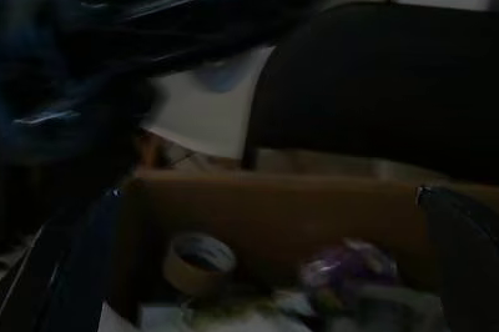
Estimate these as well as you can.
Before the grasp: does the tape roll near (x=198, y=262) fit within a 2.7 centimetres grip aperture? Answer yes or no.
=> no
